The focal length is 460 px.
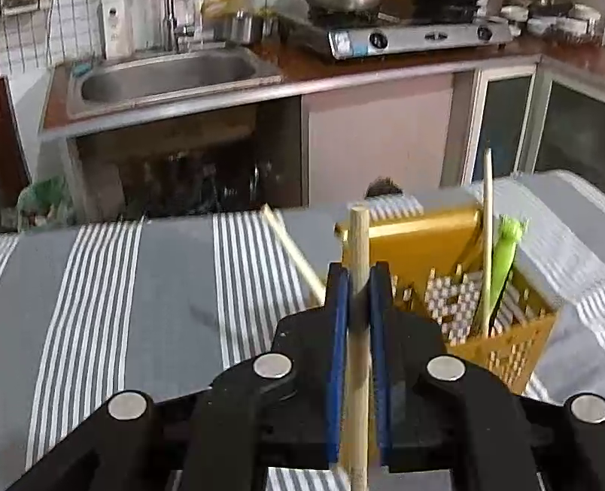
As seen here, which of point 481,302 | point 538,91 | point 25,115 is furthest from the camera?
point 538,91

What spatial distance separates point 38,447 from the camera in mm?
317

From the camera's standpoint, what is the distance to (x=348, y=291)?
0.118 m

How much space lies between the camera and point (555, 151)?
1.477 meters

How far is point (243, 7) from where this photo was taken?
137.1 cm

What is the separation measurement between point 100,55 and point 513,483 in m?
1.537

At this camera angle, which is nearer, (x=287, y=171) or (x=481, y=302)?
(x=481, y=302)

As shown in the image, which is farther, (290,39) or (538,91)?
(538,91)

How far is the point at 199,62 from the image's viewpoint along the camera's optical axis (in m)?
1.195

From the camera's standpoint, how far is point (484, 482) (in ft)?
0.190

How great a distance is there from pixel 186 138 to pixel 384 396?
3.556 feet

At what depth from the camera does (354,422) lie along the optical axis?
0.374ft

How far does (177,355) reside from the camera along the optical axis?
0.412 m

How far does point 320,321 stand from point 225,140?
1.088m

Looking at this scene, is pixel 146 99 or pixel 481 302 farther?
pixel 146 99

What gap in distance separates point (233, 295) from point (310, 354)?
39.1cm

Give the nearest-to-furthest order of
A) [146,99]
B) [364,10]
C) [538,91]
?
[146,99]
[364,10]
[538,91]

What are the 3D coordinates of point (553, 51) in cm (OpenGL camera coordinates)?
(91.4, 68.8, -140.8)

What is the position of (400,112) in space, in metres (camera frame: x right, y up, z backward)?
(0.284, 0.385, -1.289)

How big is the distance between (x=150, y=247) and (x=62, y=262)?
4.39 inches

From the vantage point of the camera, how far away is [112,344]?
0.415 meters

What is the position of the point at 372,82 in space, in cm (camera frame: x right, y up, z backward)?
(17.2, 40.8, -110.6)
